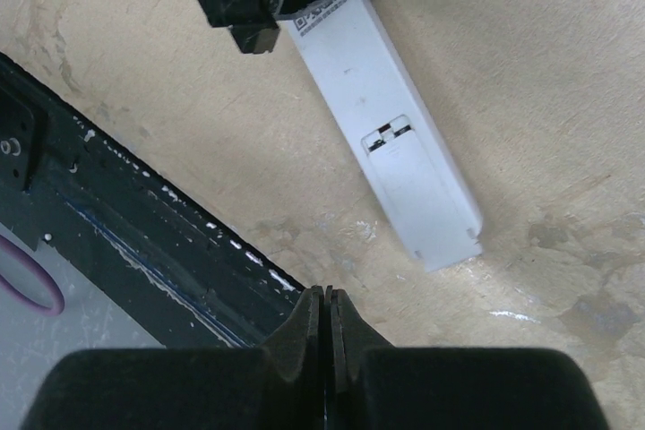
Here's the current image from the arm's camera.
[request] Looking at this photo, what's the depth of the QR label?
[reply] 17.0 cm
